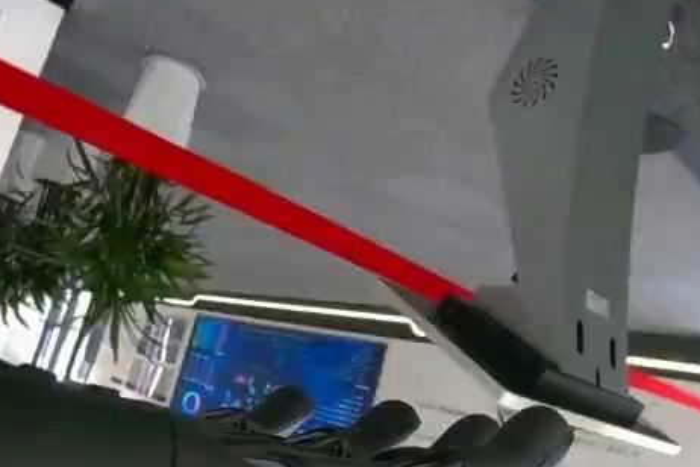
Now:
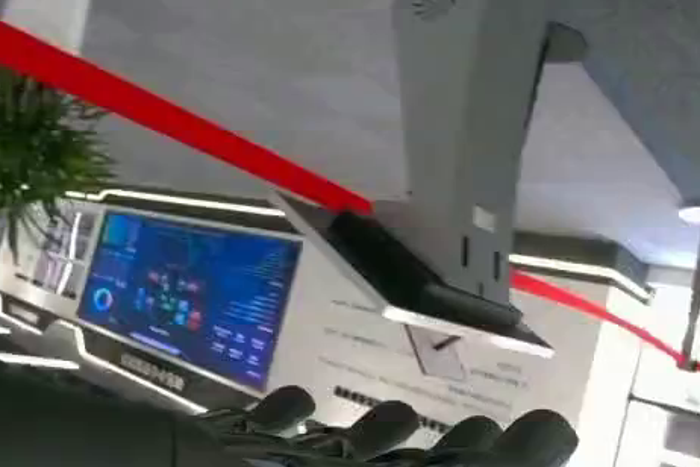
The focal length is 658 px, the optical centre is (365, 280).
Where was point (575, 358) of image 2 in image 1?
[684, 464]
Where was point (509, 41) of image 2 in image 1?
[613, 123]
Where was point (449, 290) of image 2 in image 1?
[565, 377]
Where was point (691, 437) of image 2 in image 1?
out of view
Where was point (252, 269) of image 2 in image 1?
[337, 371]
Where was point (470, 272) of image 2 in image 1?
[586, 359]
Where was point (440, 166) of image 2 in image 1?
[548, 248]
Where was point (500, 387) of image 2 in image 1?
out of view
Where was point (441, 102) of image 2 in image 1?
[546, 185]
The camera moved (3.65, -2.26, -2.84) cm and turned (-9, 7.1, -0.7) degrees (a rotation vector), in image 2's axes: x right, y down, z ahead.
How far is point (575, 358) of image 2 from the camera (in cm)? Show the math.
Same point in image 1: (684, 464)
Lens distortion: small
Without the rotation = (684, 464) rotated by (9, -7.1, 0.7) degrees = (579, 353)
Disparity in y = 353 - 358 = -5 px, too small to triangulate
Depth by eye ≈ 484.9 cm
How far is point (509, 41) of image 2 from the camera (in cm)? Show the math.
Same point in image 1: (613, 123)
Lens distortion: small
Without the rotation = (613, 123) rotated by (9, -7.1, 0.7) degrees = (536, 20)
Disparity in x = 536 - 509 = 27 px
Pixels from centre = 536 - 365 = 171 px
Depth = (focal length * move right - pixels from centre * move ahead) / disparity = (658 * 3.65 - 171 * (-2.84)) / 27 = (2401.7 - (-485.64)) / 27 = 2887.34 / 27 = 106.9 cm
